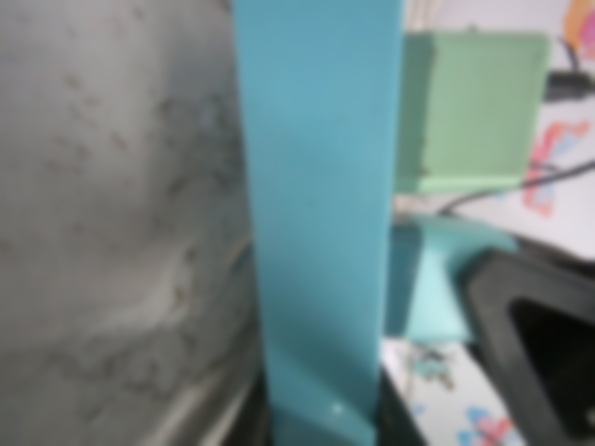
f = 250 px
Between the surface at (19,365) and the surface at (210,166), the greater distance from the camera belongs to the surface at (210,166).
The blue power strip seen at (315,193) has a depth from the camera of 51 millimeters.
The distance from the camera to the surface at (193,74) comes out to 69 millimeters.
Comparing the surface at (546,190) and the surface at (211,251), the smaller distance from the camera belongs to the surface at (211,251).
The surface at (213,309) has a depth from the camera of 82 millimeters.
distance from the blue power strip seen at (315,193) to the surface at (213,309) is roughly 53 millimeters
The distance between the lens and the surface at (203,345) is 80 millimeters.
